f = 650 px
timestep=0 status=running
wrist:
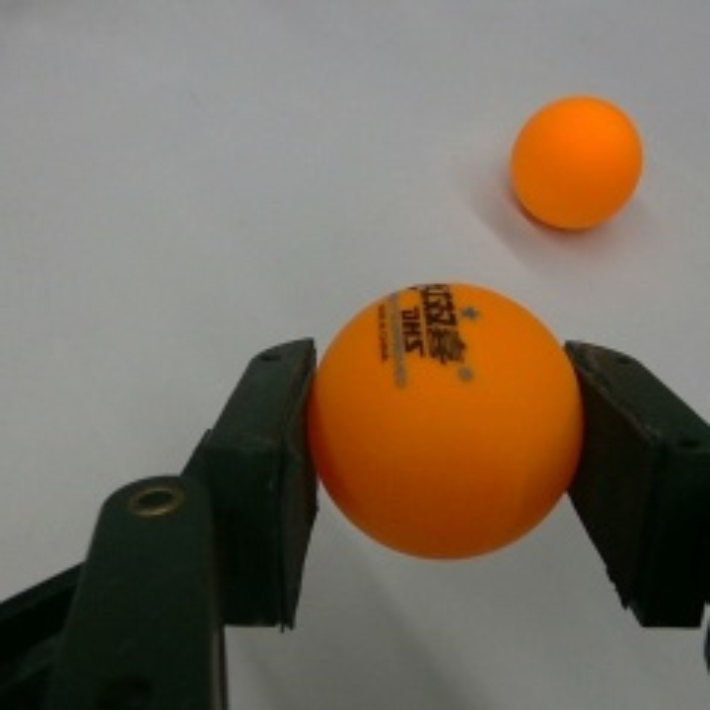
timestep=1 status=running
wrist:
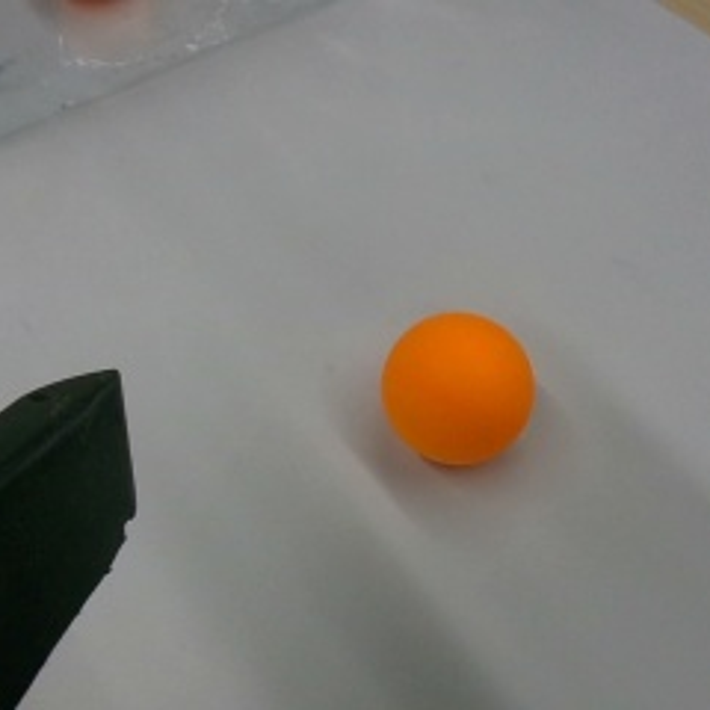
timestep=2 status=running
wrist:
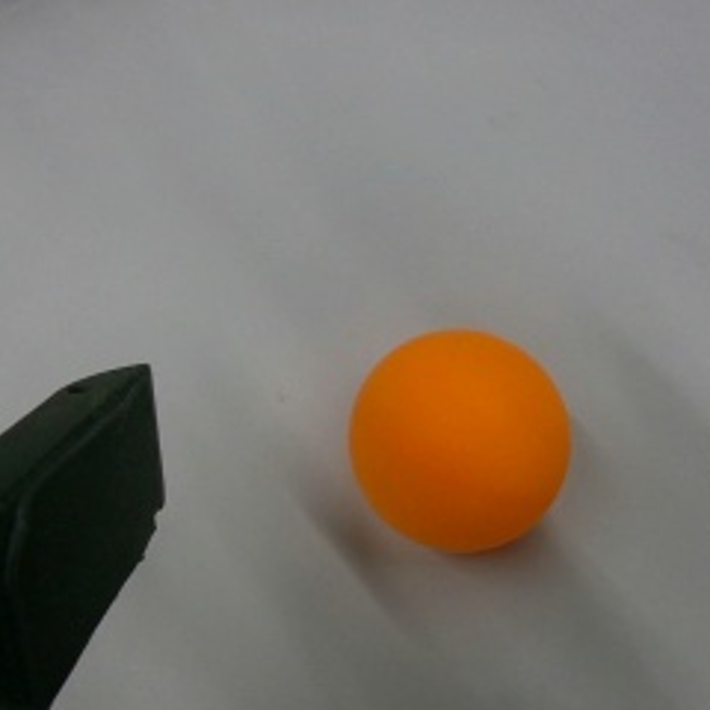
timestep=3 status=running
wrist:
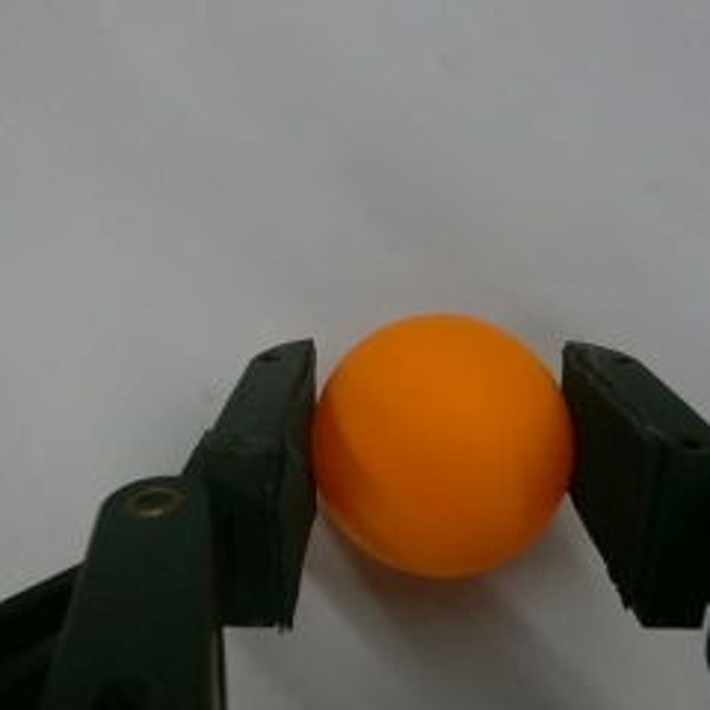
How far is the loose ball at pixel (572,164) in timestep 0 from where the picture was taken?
From where the picture was taken, the loose ball at pixel (572,164) in timestep 0 is about 0.19 m away.
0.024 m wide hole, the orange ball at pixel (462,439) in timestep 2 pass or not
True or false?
false
